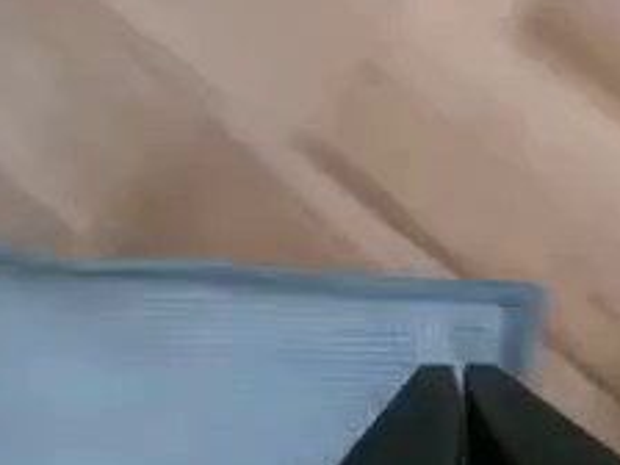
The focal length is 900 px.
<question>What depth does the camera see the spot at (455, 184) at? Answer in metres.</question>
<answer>0.192</answer>
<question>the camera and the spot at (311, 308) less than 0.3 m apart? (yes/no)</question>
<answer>Yes</answer>
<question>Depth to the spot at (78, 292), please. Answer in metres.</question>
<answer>0.207</answer>
